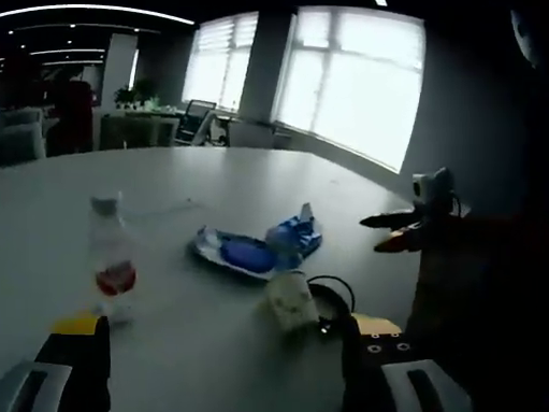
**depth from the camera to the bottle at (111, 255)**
17.8 centimeters

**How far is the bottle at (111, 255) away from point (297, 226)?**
40.7 centimeters

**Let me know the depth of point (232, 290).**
34.1 centimeters

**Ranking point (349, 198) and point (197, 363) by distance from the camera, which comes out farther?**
Point (349, 198)

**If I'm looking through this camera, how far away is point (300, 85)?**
266.5 centimeters

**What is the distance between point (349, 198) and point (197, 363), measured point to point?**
81.0 centimeters

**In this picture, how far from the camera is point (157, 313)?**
25.9 centimeters

